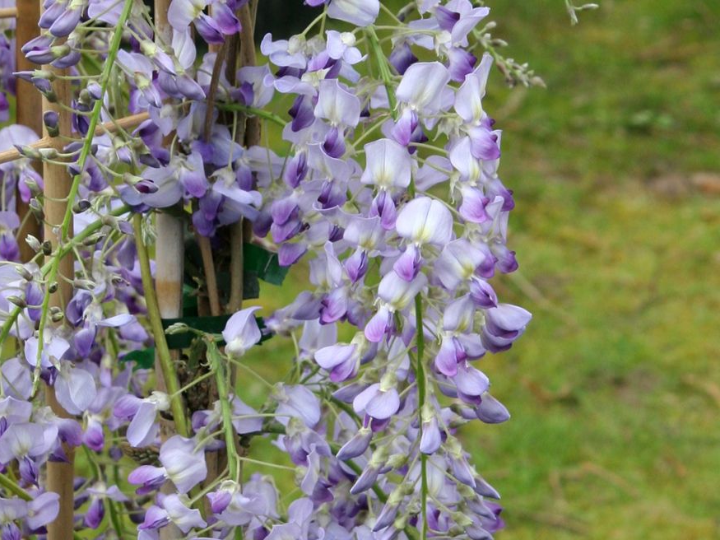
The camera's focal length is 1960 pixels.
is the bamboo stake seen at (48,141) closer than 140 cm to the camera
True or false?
true
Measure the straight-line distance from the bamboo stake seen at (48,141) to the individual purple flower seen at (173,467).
approx. 135 mm
